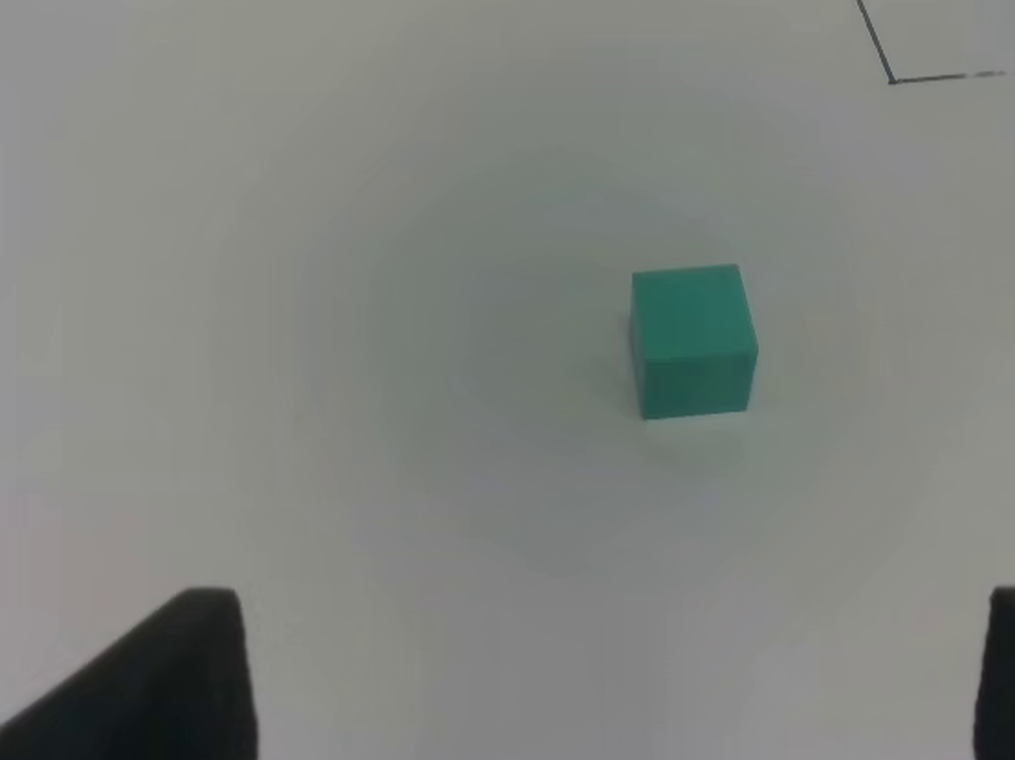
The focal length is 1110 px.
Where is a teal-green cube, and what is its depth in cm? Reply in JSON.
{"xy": [693, 341], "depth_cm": 39.4}
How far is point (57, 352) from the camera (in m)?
0.444
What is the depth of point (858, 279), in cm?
46.4
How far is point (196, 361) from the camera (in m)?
0.441
